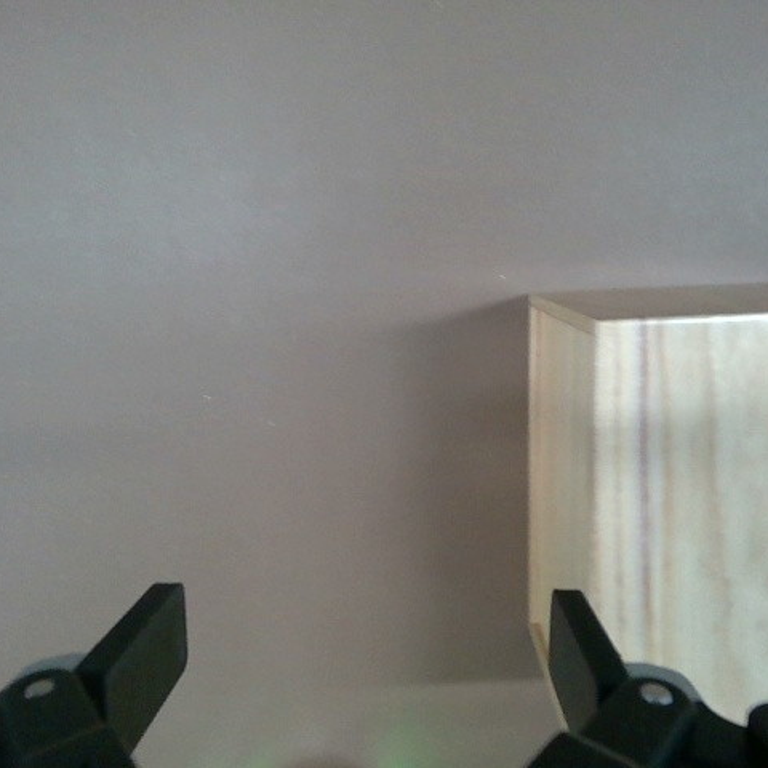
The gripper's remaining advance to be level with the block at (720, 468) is 9.0 inches.
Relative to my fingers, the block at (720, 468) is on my right.
